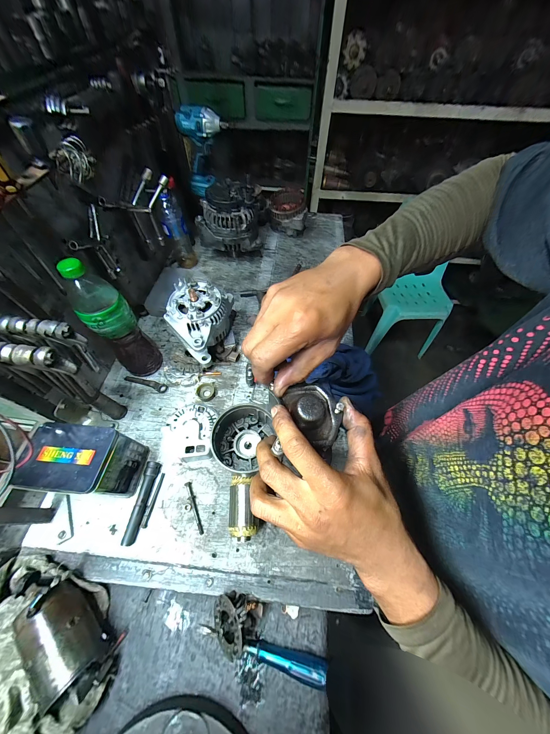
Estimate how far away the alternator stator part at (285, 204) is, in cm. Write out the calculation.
Edges: (269, 204), (306, 204)
Physical size across the view ≈ 12.5 cm
Size in the image = 306 - 269 = 37 px
Focal length ≈ 240 px
Distance = focal length · physical size / size in the image = 240 · 12.5 / 37 = 81.1 cm
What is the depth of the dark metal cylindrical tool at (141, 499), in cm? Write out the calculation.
Edges: (155, 461), (125, 546)
Physical size across the view ≈ 15.9 cm
Size in the image = √((155 - 125)² + (546 - 461)²) = 90 px
Distance = focal length · physical size / size in the image = 240 · 15.9 / 90 = 42.4 cm
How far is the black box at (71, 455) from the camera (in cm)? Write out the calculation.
Edges: (15, 465), (140, 476)
Physical size across the view ≈ 21.1 cm
Size in the image = √((140 - 15)² + (476 - 465)²) = 125 px
Distance = focal length · physical size / size in the image = 240 · 21.1 / 125 = 40.5 cm
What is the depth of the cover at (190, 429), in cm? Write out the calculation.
Edges: (191, 404), (191, 461)
Physical size across the view ≈ 11.5 cm
Size in the image = 461 - 404 = 57 px
Distance = focal length · physical size / size in the image = 240 · 11.5 / 57 = 48.4 cm
